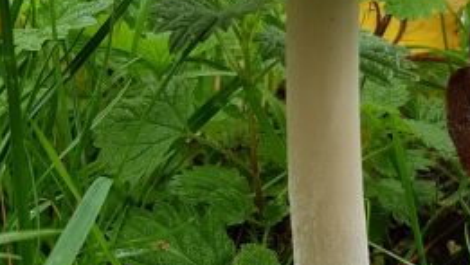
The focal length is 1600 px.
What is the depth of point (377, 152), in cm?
32.7
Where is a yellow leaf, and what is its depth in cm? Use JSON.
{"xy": [418, 27], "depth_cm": 38.8}
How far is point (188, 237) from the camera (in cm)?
30.6
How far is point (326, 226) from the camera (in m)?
0.273
